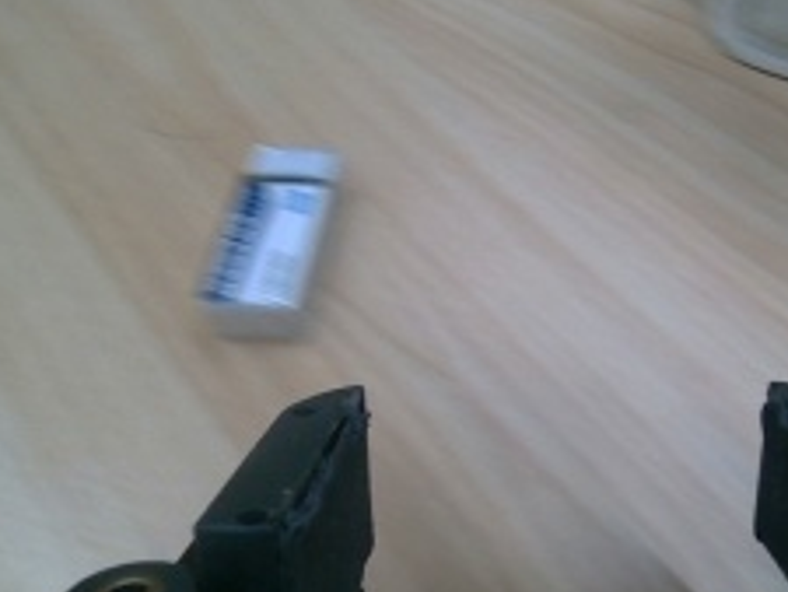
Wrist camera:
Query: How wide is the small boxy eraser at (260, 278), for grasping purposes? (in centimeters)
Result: Roughly 1.9 cm.
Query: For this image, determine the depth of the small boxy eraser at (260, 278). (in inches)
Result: Roughly 5.7 in from the viewpoint.
